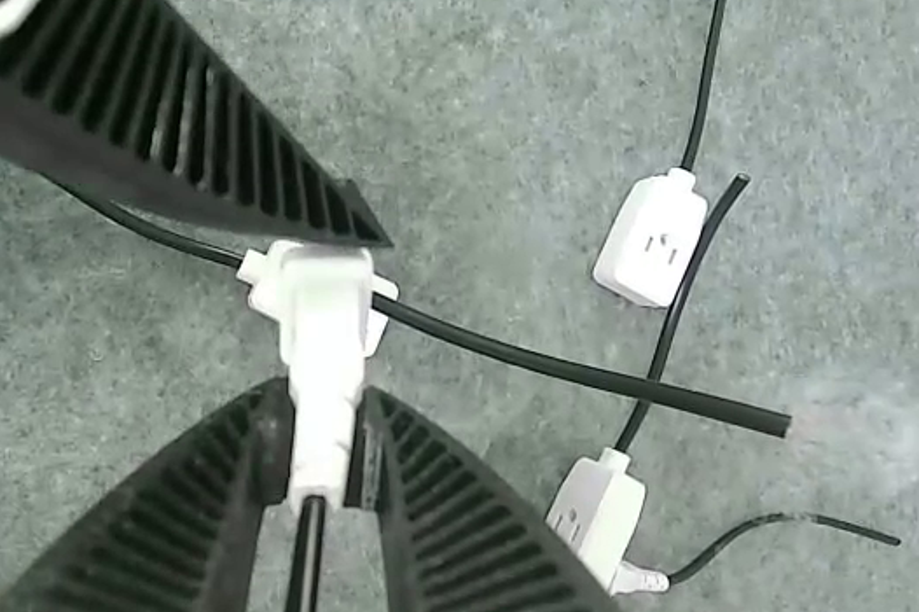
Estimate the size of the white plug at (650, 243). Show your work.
Real span ≈ 5.9 cm
Edges: (626, 298), (685, 169)
Span in pixels = sqrt((685 - 626)^2 + (298 - 169)^2) = 142 px
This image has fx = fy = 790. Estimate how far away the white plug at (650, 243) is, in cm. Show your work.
Distance = focal length * real span / span in pixels = 790 * 5.9 / 142 = 32.8 cm
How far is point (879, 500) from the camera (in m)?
0.382
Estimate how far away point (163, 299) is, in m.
0.285
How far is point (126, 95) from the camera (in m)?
0.086
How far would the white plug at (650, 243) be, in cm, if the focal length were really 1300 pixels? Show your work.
Distance = focal length * real span / span in pixels = 1300 * 5.9 / 142 = 54.0 cm
